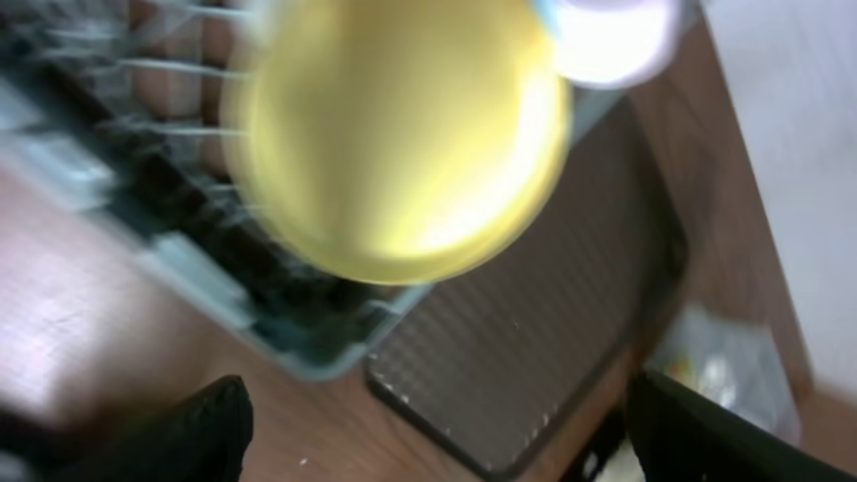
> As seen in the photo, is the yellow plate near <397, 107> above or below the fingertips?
above
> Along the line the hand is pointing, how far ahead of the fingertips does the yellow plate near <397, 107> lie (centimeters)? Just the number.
18.9
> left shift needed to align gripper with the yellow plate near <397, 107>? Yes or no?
yes
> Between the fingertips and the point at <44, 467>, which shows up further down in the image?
the point at <44, 467>
